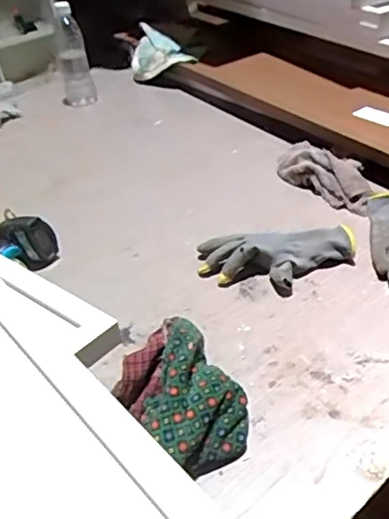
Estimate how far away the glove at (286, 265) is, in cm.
73.7
